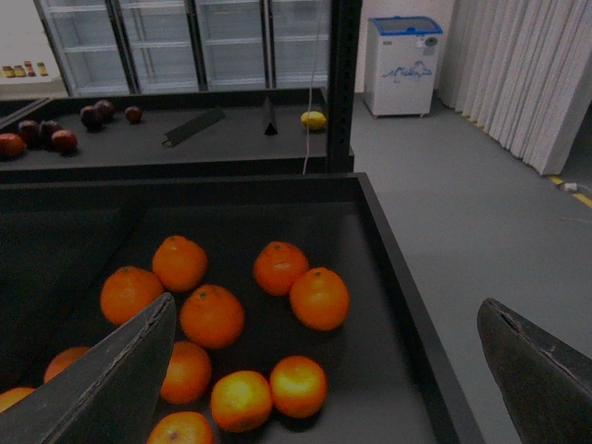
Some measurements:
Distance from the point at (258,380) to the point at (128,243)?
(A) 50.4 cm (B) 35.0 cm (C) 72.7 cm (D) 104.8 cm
A
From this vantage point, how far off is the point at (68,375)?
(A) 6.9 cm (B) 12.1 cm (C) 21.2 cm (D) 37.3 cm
A
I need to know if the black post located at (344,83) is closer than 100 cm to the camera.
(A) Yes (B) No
A
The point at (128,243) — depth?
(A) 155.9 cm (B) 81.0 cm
B
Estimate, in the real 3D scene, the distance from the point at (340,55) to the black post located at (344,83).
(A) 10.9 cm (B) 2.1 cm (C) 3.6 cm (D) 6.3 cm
D
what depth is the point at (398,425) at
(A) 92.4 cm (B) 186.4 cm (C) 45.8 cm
C
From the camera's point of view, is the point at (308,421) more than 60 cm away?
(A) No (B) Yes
A
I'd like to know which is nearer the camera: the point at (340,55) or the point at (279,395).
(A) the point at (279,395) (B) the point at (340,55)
A
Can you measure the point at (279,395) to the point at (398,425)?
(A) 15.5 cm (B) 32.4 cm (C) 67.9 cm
A
